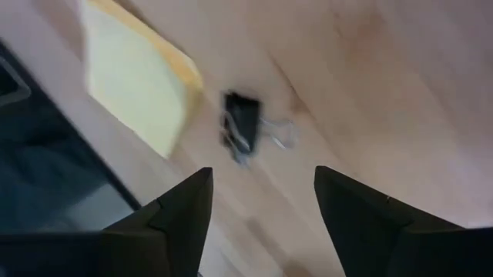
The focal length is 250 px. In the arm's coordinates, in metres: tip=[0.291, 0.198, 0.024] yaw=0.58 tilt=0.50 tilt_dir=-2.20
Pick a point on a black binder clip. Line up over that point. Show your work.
Black binder clip: at (246, 126)
Where the gripper would land: (293, 144)
Error right in the picture: about -0.024 m
Error up in the picture: about 0.010 m
Picture right, in the arm's axes = (cos(yaw), sin(yaw)) = (cos(0.58), sin(0.58)) = (0.836, 0.548)
Picture up, in the arm's axes = (-sin(yaw), cos(yaw)) = (-0.548, 0.836)
Move = error right * picture right + error up * picture up = -0.024 * (0.836, 0.548) + 0.010 * (-0.548, 0.836) = (-0.026, -0.005) m
New position = tip + move = (0.291, 0.198) + (-0.026, -0.005) = (0.265, 0.193) m
Distance to move = sqrt((-0.026)^2 + (-0.005)^2) = 0.026 m
Lined up before the move (within 0.02 m)? 0.026 >= 0.02, so no
